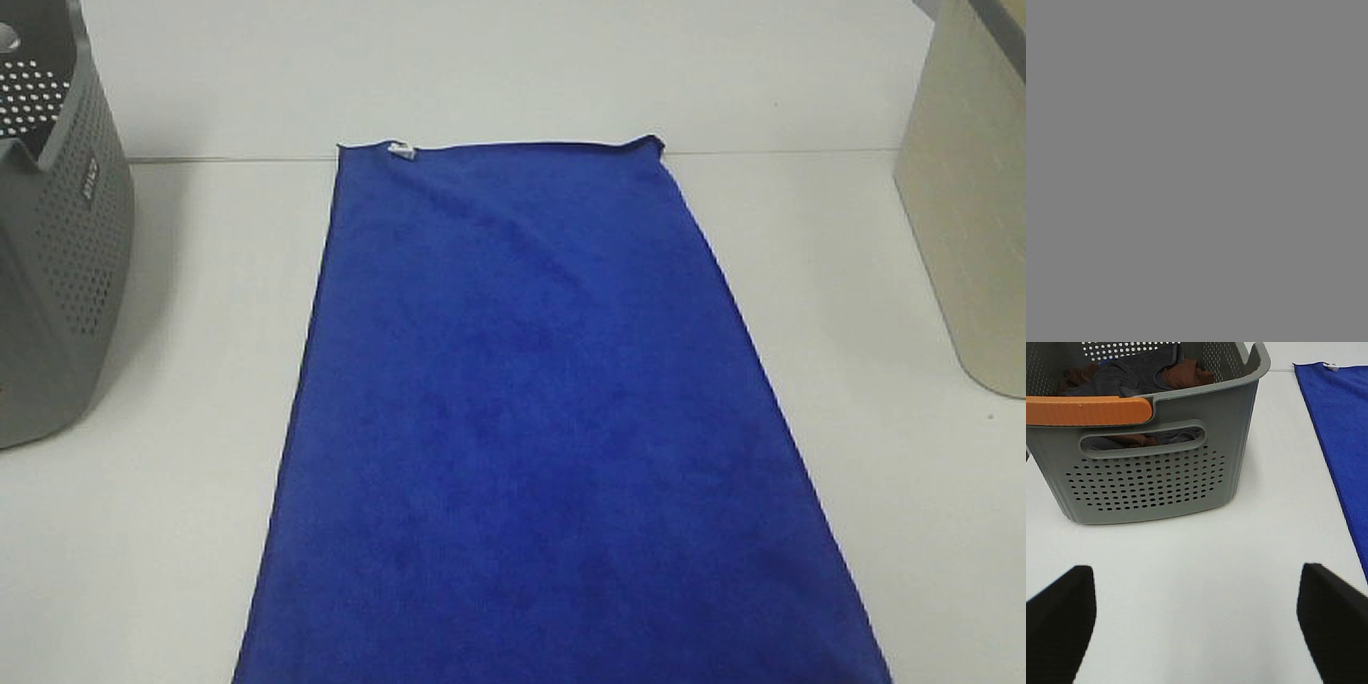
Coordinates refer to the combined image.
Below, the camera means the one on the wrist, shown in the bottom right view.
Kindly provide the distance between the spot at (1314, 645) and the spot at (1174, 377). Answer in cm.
52.1
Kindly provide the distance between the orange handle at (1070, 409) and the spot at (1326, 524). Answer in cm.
32.6
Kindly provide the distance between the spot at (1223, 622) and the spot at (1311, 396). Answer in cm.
44.7
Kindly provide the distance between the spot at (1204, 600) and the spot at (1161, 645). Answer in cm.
6.3
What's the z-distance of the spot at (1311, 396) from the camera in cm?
62.4
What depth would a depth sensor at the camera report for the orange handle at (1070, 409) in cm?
28.8
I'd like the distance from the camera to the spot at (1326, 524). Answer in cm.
44.6
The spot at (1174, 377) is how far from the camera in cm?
55.7
